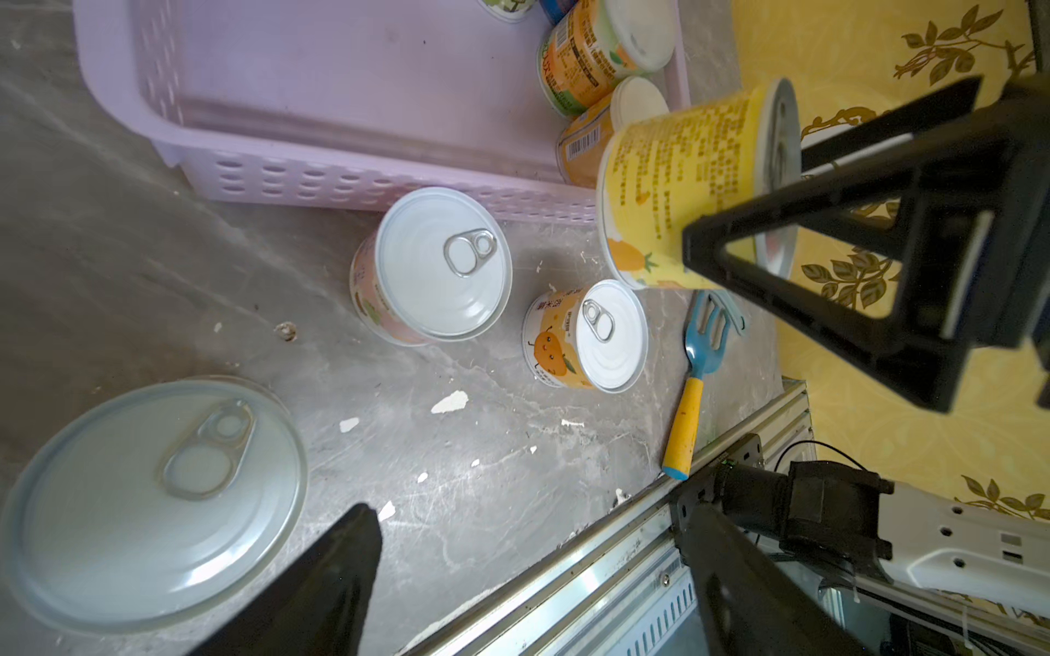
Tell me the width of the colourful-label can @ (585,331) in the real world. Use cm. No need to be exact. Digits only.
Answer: 6
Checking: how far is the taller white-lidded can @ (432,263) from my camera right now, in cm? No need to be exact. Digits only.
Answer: 19
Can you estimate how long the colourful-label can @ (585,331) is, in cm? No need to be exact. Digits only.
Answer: 10
